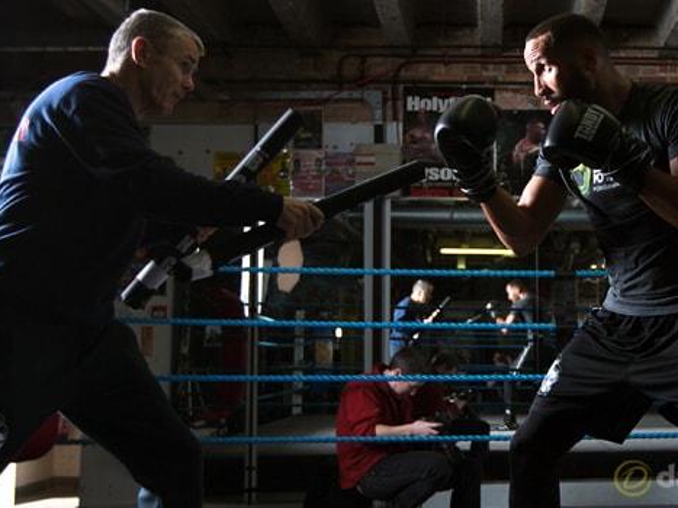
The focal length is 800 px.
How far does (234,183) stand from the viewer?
150cm

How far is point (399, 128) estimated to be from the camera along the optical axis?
226 inches

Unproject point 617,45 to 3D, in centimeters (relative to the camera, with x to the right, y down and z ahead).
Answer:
(206, -154, 586)

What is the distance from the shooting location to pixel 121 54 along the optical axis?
1700mm

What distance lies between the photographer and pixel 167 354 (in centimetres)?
488

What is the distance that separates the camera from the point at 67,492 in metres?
4.96

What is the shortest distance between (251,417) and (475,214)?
2.60 meters

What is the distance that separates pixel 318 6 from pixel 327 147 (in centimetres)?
97

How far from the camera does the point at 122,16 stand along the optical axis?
469 centimetres

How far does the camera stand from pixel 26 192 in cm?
148

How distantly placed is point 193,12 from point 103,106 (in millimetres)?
3940

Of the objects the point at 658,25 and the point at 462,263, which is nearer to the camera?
the point at 658,25

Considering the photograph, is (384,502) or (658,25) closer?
(384,502)

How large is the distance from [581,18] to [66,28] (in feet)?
15.6

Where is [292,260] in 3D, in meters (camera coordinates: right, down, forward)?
(-0.32, 0.04, 5.48)

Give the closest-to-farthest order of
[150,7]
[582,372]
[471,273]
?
[582,372] < [471,273] < [150,7]

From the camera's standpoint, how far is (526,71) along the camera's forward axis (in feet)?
18.9

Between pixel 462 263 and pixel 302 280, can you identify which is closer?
pixel 302 280

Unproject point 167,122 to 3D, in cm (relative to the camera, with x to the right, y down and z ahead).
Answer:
(-120, -93, 571)

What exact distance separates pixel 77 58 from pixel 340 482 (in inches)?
158

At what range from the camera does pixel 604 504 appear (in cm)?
368

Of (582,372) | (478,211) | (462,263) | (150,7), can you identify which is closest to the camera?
(582,372)

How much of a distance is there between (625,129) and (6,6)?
199 inches
